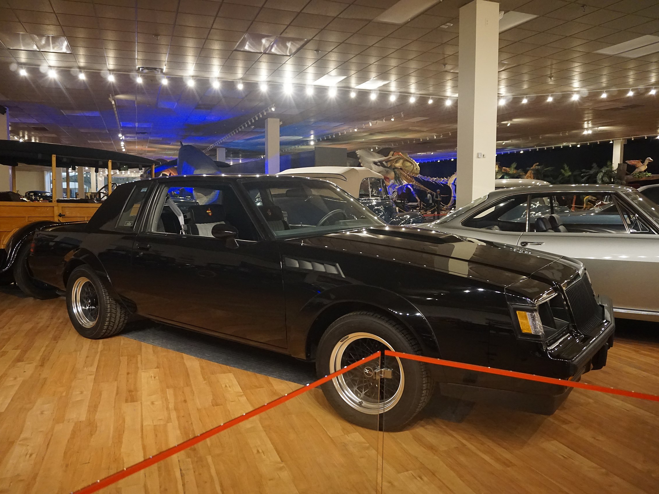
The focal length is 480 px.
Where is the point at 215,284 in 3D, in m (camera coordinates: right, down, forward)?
(-0.74, 0.24, 3.07)

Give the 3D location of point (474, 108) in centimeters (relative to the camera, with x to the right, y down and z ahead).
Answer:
(237, -227, 791)

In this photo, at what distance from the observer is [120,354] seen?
379 centimetres

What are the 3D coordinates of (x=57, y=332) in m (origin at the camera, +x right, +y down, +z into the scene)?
(-2.56, 0.81, 4.42)

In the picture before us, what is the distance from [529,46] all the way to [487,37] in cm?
286

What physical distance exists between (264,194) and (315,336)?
108 centimetres

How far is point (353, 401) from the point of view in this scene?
6.69 ft

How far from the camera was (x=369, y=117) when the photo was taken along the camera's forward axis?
1868 centimetres

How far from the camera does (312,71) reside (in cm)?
1220

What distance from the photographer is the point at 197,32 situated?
9151 millimetres

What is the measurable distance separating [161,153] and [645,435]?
34.2 metres

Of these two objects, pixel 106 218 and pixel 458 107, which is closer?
pixel 106 218

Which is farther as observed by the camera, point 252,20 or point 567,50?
point 567,50

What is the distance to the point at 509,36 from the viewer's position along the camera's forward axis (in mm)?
9508

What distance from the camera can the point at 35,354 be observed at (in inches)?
150

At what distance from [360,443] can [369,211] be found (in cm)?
256

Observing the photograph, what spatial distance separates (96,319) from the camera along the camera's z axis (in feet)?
13.6

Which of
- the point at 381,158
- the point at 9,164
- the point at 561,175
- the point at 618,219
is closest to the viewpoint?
the point at 618,219

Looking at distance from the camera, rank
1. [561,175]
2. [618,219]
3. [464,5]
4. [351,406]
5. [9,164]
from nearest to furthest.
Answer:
1. [351,406]
2. [618,219]
3. [9,164]
4. [464,5]
5. [561,175]

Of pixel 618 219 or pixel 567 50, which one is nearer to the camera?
pixel 618 219

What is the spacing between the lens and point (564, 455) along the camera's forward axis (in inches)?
51.5

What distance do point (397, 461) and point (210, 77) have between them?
12811 mm

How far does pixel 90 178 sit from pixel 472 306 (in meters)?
48.3
